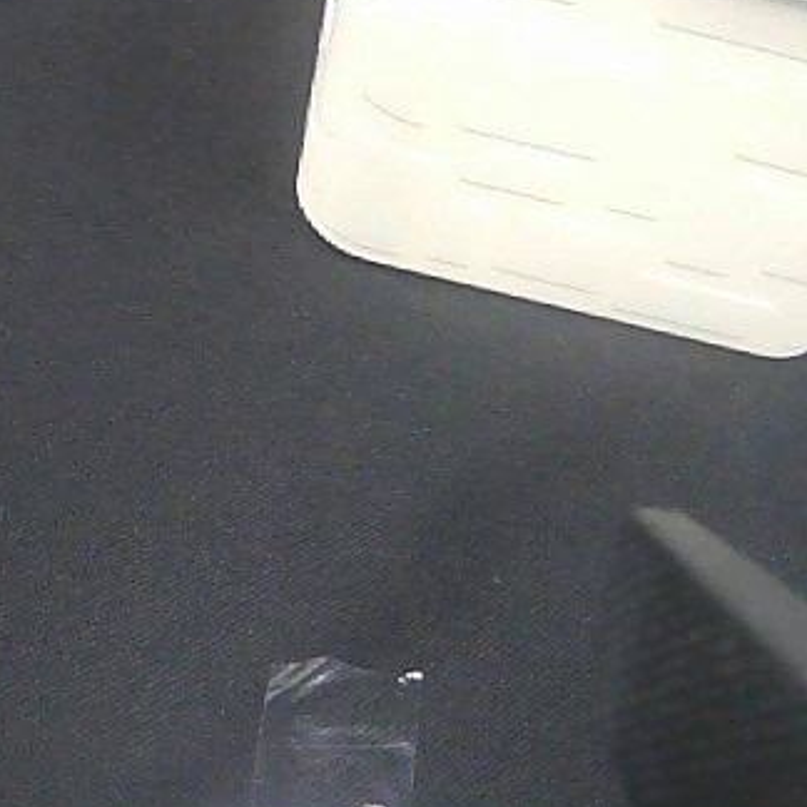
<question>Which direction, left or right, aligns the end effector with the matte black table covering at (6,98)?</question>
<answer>left</answer>
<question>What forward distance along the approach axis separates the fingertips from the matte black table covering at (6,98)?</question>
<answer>around 0.372 m</answer>
